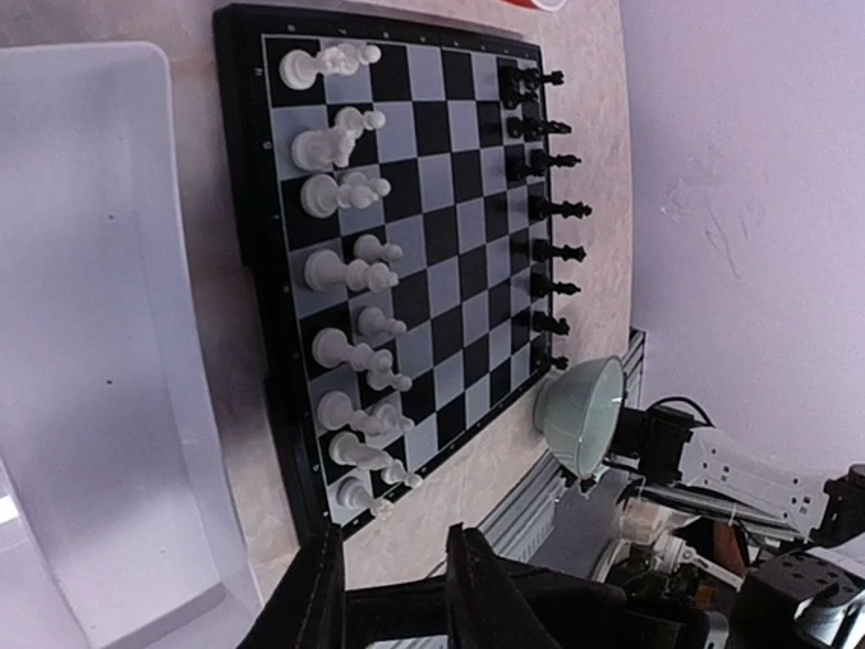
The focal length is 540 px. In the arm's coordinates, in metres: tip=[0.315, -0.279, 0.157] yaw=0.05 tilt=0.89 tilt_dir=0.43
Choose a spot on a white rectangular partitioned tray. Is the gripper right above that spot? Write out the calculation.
White rectangular partitioned tray: pixel (67, 497)
Spot straight below the gripper: (110, 380)
Gap right in the image ≈ -0.028 m
Gap up in the image ≈ -0.044 m
Image right, in the arm's axes = (cos(yaw), sin(yaw)) = (cos(0.05), sin(0.05)) = (0.999, 0.050)
Image up, in the arm's axes = (-sin(yaw), cos(yaw)) = (-0.050, 0.999)
Move = gap right × image right + gap up × image up = -0.028 × (0.999, 0.050) + (-0.044) × (-0.050, 0.999) = (-0.026, -0.045) m
New position = tip + move = (0.315, -0.279) + (-0.026, -0.045) = (0.289, -0.324) m
Distance to move = √((-0.026)² + (-0.045)²) = 0.052 m
Lined up (within 0.02 m)? 0.052 ≥ 0.02, so no
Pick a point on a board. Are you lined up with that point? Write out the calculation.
Board: pixel (468, 351)
Spot straight below the gripper: (110, 380)
Gap right in the image ≈ 0.228 m
Gap up in the image ≈ -0.036 m (measured parallel to the ground, though from here the point appears above the landing spot)
Image right, in the arm's axes = (cos(yaw), sin(yaw)) = (cos(0.05), sin(0.05)) = (0.999, 0.050)
Image up, in the arm's axes = (-sin(yaw), cos(yaw)) = (-0.050, 0.999)
Move = gap right × image right + gap up × image up = 0.228 × (0.999, 0.050) + (-0.036) × (-0.050, 0.999) = (0.230, -0.025) m
New position = tip + move = (0.315, -0.279) + (0.230, -0.025) = (0.545, -0.304) m
Distance to move = √(0.230² + (-0.025)²) = 0.231 m
Lined up (within 0.02 m)? 0.231 ≥ 0.02, so no
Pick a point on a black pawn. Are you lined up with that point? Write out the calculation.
Black pawn: pixel (543, 322)
Spot straight below the gripper: (110, 380)
Gap right in the image ≈ 0.326 m
Gap up in the image ≈ -0.034 m (measured parallel to the ground, though from here the point appears above the landing spot)
Image right, in the arm's axes = (cos(yaw), sin(yaw)) = (cos(0.05), sin(0.05)) = (0.999, 0.050)
Image up, in the arm's axes = (-sin(yaw), cos(yaw)) = (-0.050, 0.999)
Move = gap right × image right + gap up × image up = 0.326 × (0.999, 0.050) + (-0.034) × (-0.050, 0.999) = (0.327, -0.018) m
New position = tip + move = (0.315, -0.279) + (0.327, -0.018) = (0.642, -0.297) m
Distance to move = √(0.327² + (-0.018)²) = 0.327 m
Lined up (within 0.02 m)? 0.327 ≥ 0.02, so no
